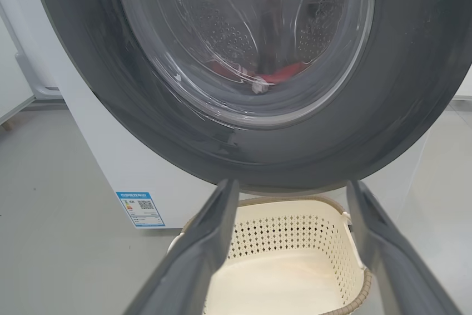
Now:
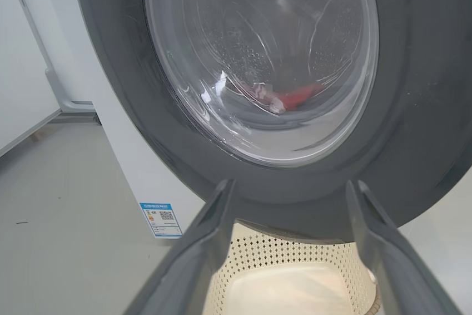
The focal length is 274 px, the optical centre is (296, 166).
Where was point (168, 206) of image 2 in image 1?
[147, 195]
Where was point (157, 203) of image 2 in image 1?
[134, 192]
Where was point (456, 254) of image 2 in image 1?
[444, 237]
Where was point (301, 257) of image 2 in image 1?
[287, 245]
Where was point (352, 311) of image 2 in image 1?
[340, 297]
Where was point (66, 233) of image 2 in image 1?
[42, 225]
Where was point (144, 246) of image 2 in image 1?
[124, 237]
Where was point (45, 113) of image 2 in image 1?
[19, 100]
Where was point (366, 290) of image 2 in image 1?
[353, 276]
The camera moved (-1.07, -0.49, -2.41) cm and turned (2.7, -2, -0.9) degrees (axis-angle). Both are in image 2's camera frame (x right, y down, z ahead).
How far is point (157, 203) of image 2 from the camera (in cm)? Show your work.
Match in image 1: (134, 192)
Lens distortion: small
Without the rotation = (134, 192) rotated by (-2.7, 2, 0.9) degrees = (145, 202)
Parallax in x = 145 − 157 = -12 px
Pixels from centre = 145 − 296 = -151 px
Depth = (focal length × move right − pixels from centre × move ahead) ÷ parallax = (274 × (-1.07) − (-151) × (-2.41)) ÷ (-12) = (-293.18 − 363.91) ÷ (-12) = -657.09 ÷ (-12) = 54.8 cm
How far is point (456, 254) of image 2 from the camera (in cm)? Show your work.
Match in image 1: (444, 237)
Lens distortion: small
Without the rotation = (444, 237) rotated by (-2.7, 2, 0.9) degrees = (457, 255)
Parallax in x = 457 − 456 = 1 px, too small to triangulate
Depth ≈ 63.2 cm
